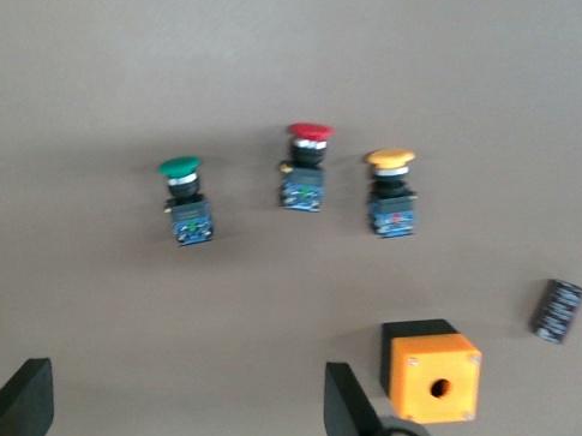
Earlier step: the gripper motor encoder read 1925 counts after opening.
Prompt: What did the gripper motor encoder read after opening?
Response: 1925 counts

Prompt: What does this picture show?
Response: It shows three push-button switches with green, red and yellow caps, an orange and black box with a hole, and a small dark block on a plain grey surface, with dark gripper fingers at the bottom edge.

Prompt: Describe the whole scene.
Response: Three push-button switches with green, red and yellow mushroom-shaped caps lie spread out on a plain grey surface. Below them on the right is an orange box with a black base and a round hole, and a small dark block with light markings sits near the right edge. Two dark gripper fingers reach in from the bottom of the view.

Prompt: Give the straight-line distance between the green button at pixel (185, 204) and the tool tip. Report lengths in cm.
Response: 27.6

